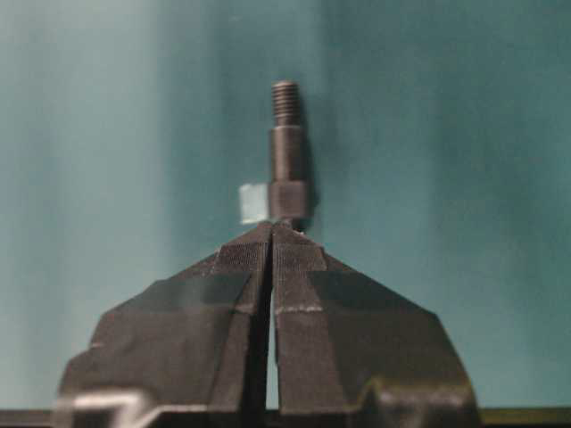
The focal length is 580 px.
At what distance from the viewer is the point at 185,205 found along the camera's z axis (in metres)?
0.247

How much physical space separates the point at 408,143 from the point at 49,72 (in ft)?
0.499

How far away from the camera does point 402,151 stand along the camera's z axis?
9.61 inches

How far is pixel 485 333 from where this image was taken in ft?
0.833

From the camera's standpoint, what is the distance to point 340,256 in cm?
24.9

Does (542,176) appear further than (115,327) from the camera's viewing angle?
Yes

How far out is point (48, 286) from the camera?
0.251 m

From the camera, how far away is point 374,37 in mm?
238

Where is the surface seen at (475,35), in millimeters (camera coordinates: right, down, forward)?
(79, -77, 238)

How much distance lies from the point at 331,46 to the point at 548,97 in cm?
9.3

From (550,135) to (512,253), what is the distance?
52 mm

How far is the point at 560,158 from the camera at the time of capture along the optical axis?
24.5cm

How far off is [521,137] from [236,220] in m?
0.125

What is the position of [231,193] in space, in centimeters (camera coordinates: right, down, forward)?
(-2.1, -1.2, 24.6)

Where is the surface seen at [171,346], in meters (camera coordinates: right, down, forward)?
(-0.013, 0.015, 0.069)

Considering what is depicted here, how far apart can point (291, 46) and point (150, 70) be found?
59 millimetres

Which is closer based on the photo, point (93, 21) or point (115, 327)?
point (115, 327)

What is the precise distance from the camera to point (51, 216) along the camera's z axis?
0.248 m

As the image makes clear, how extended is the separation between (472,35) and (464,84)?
2.0 cm

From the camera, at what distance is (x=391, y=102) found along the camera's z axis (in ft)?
0.793

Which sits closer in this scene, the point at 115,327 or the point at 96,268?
the point at 115,327
